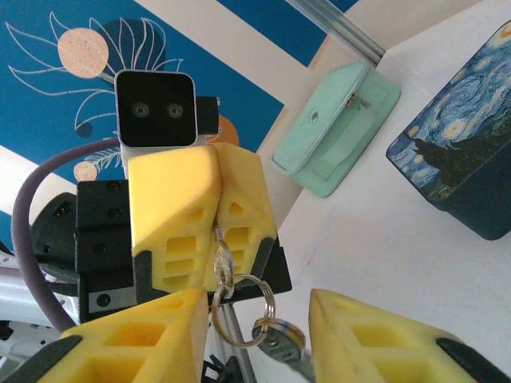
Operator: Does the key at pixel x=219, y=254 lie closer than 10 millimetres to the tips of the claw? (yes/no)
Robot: no
